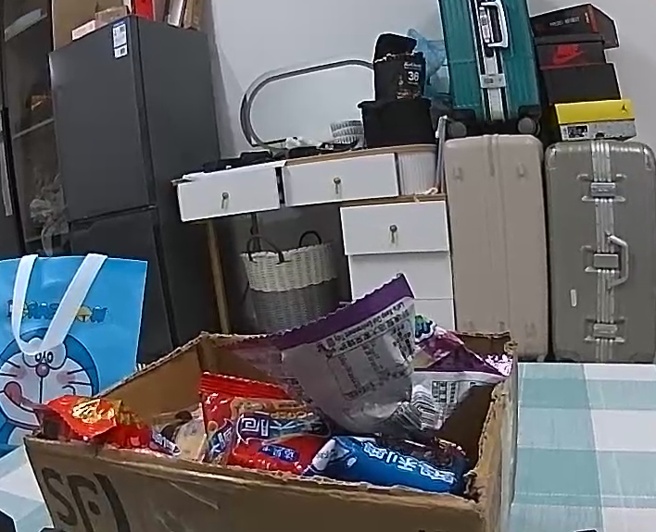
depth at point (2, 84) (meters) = 2.40
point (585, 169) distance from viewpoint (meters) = 1.53
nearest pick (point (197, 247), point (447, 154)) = point (447, 154)
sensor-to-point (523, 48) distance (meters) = 1.62
